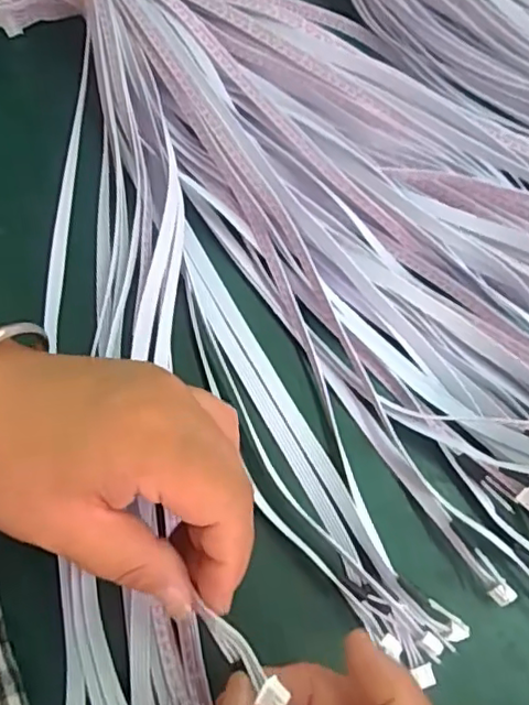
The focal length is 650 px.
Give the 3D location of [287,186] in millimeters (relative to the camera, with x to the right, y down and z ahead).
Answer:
(13, -80, 311)

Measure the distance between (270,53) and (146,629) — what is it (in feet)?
0.885

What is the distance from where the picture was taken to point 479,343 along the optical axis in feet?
0.952

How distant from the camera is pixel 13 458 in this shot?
20.4 cm

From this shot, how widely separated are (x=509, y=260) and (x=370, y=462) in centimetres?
11.6

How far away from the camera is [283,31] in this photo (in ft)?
1.039

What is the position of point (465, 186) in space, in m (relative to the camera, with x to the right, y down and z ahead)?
(0.100, -0.082, 0.310)

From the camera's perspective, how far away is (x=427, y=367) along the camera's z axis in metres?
0.302

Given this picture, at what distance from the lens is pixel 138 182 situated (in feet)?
1.085

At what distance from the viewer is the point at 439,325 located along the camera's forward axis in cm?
29.5

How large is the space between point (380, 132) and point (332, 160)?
31mm

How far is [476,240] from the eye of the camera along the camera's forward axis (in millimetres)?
305

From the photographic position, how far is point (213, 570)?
0.702 ft

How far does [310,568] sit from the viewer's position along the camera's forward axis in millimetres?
274

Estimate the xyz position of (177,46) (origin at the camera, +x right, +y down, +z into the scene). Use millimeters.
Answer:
(-40, -150, 319)
